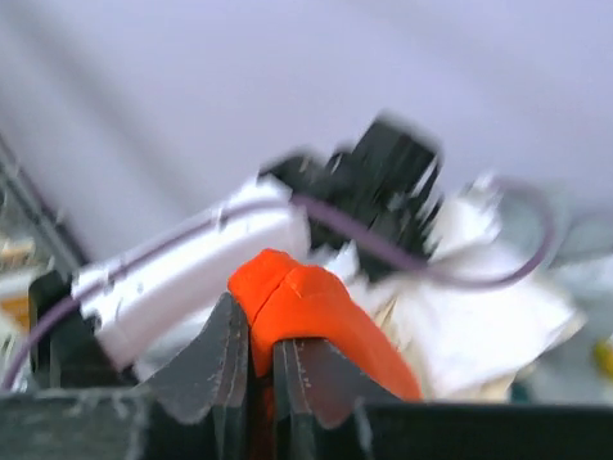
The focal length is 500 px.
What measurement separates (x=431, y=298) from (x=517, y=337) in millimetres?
97

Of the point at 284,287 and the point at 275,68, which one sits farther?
the point at 275,68

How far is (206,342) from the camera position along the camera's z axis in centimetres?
9.9

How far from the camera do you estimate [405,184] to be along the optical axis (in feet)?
1.511

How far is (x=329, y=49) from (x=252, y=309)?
563mm

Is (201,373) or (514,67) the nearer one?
(201,373)

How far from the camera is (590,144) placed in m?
0.774

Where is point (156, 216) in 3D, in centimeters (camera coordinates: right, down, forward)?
(-23.2, -2.1, 76.0)

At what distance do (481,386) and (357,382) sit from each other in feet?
1.729

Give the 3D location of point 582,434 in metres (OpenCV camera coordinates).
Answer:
(0.018, 0.013, 0.033)

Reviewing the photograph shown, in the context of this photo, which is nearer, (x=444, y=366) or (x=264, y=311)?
(x=264, y=311)

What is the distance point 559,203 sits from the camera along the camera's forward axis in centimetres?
80.7

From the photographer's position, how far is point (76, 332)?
32.6cm

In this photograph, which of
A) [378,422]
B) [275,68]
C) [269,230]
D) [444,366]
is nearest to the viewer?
[378,422]

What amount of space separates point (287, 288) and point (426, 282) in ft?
1.650

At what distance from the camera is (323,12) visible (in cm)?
59.4

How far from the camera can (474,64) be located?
0.663 m

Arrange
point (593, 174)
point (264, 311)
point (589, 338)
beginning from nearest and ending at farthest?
1. point (264, 311)
2. point (589, 338)
3. point (593, 174)

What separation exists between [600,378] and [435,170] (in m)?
0.406

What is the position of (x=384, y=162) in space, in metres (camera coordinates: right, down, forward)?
(0.067, -0.058, 0.443)

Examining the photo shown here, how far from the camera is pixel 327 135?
0.703m

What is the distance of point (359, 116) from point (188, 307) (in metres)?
0.413

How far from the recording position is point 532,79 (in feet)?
2.255
